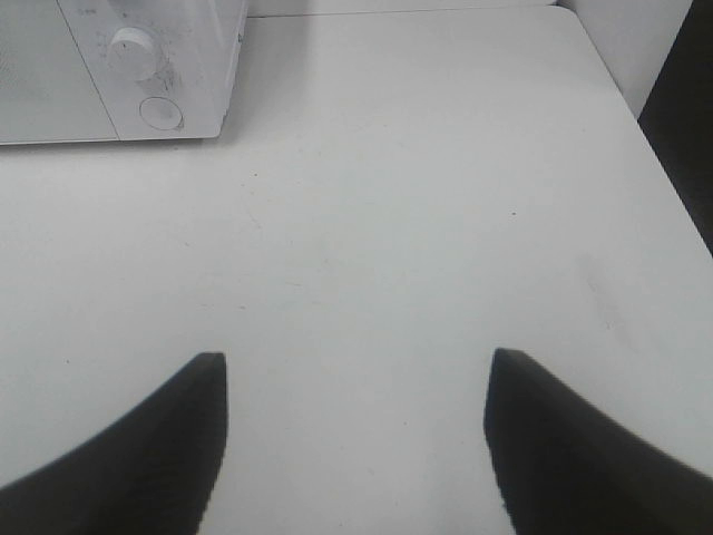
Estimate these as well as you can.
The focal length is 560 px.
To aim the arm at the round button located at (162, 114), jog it sixteen centimetres to the left and zero centimetres up.
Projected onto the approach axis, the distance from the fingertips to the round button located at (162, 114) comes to forty-one centimetres.
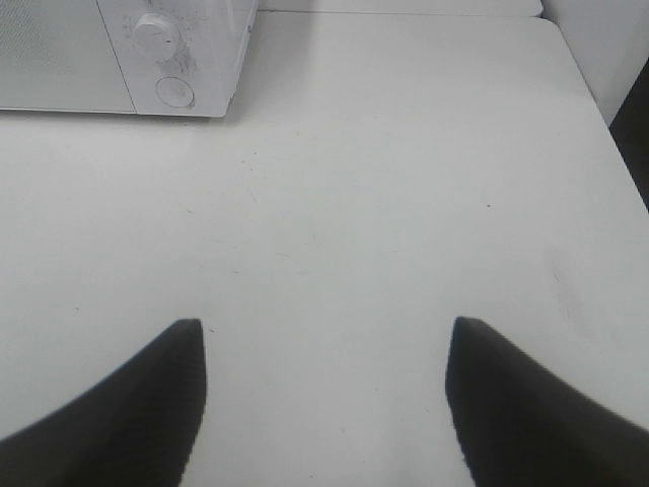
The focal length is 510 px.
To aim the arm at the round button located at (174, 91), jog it fourteen centimetres to the left and two centimetres up.
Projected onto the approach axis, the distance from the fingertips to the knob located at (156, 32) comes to thirty-six centimetres.
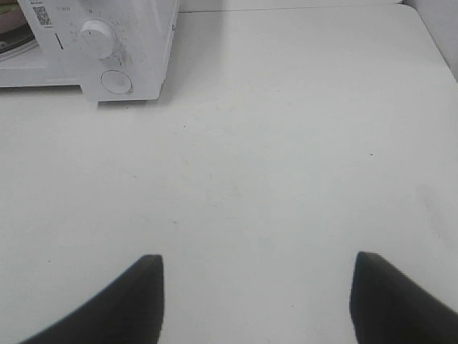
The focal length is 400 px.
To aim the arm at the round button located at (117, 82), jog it sixteen centimetres to the left and zero centimetres up.
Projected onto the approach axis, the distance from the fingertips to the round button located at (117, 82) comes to forty-one centimetres.
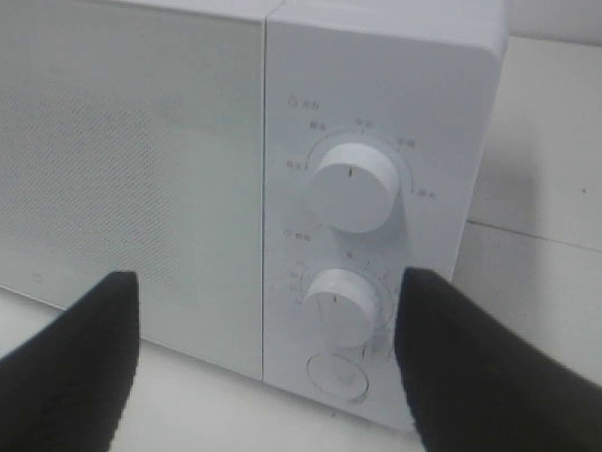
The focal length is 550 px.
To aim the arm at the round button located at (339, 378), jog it four centimetres to the right and sixteen centimetres down.
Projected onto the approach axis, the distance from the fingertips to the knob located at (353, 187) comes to eleven centimetres.
